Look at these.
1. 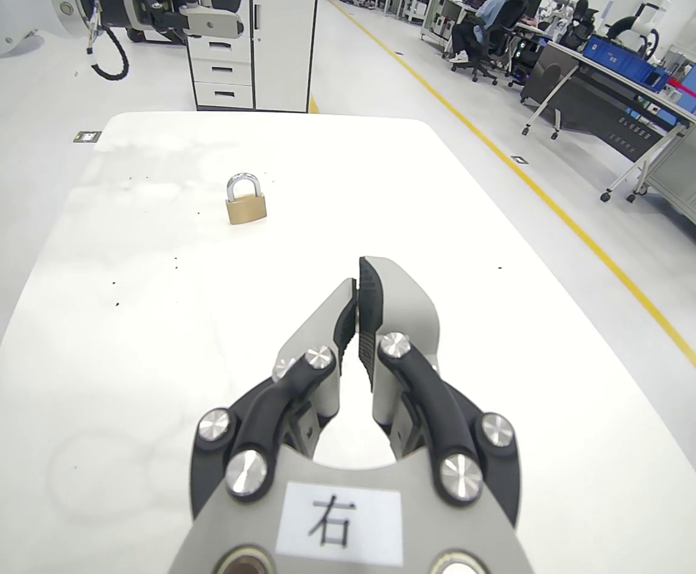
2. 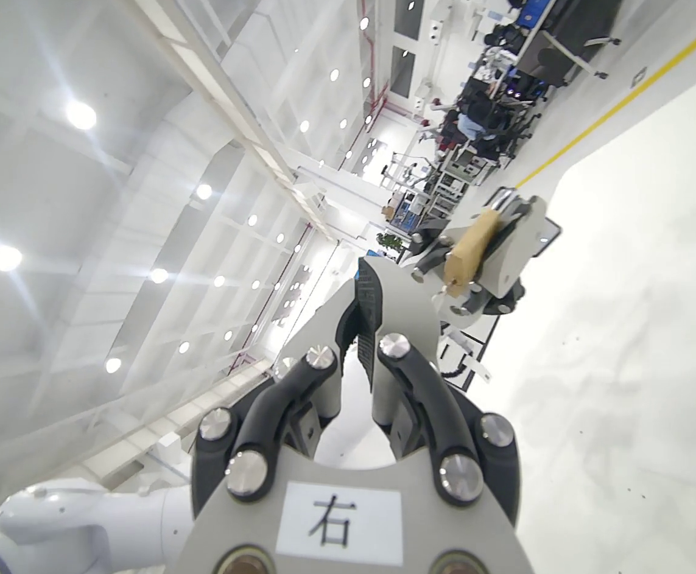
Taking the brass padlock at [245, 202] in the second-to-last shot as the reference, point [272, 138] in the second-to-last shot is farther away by 16 centimeters.
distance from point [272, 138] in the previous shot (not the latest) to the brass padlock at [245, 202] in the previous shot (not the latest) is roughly 22 centimeters
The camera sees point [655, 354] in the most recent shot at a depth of 24 centimeters.
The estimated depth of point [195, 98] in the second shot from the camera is 332 centimeters.
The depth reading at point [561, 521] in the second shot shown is 26 centimeters.
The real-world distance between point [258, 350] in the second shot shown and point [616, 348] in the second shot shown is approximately 771 centimeters.
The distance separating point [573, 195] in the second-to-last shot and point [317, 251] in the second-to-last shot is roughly 244 centimeters.
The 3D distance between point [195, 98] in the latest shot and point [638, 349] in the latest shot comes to 441 centimeters.
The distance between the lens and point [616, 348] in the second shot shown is 29 centimeters.
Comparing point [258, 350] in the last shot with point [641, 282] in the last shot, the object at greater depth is point [258, 350] in the last shot.
